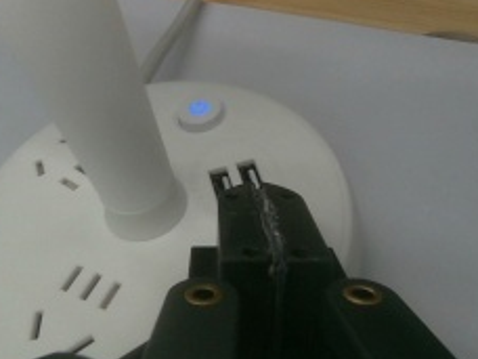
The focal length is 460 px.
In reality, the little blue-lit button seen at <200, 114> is 0.015m wide.
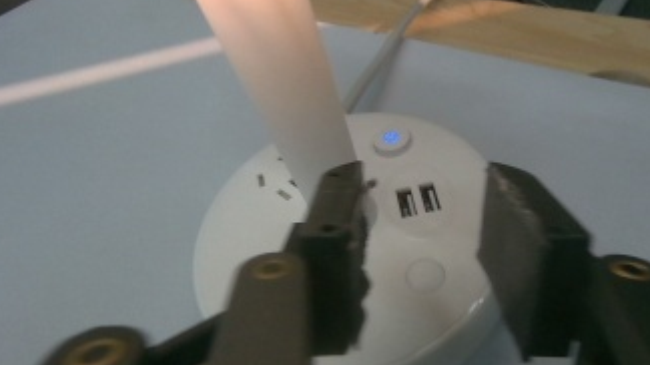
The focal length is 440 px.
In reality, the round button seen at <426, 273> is 0.012m wide.
